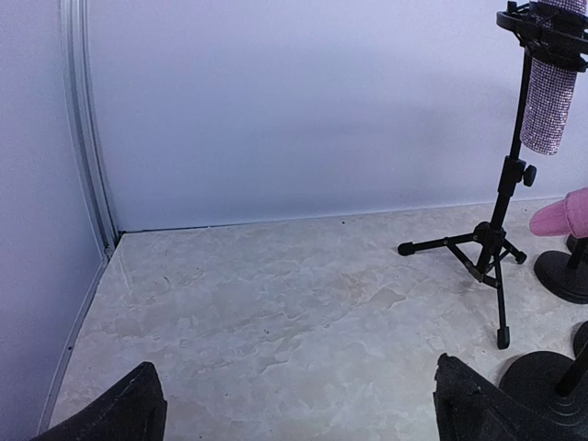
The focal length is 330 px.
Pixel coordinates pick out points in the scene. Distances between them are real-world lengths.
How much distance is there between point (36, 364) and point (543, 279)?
59.9cm

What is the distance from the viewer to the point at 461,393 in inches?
3.00

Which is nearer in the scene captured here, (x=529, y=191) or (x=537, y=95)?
(x=537, y=95)

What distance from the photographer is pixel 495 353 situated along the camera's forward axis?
0.25 metres

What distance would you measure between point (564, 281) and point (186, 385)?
45.1 cm

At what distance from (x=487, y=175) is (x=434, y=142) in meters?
0.16

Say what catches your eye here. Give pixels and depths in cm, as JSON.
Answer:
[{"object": "glittery microphone", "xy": [551, 93], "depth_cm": 17.3}, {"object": "tripod stand", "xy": [491, 243], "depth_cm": 31.4}]

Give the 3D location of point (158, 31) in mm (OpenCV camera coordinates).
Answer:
(-182, -253, 357)

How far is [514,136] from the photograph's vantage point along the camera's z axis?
26.1cm

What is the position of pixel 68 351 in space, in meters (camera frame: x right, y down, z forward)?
(-0.231, 0.133, 0.256)

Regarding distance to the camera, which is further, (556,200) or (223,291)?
(556,200)

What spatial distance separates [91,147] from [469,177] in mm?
640

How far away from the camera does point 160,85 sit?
1.287 feet

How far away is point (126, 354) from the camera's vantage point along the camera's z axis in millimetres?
256

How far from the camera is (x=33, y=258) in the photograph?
0.876 feet

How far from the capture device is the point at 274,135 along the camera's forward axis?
1.490ft

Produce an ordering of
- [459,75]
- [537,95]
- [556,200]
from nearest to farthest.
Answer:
1. [537,95]
2. [459,75]
3. [556,200]

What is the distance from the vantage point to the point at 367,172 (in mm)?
507
